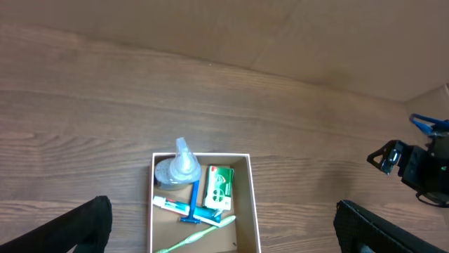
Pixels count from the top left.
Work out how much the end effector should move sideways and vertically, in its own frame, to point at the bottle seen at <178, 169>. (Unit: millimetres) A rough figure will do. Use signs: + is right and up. -70, -136
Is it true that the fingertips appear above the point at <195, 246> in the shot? yes
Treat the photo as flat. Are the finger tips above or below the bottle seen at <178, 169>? below
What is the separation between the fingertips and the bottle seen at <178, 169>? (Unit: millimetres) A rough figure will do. 259
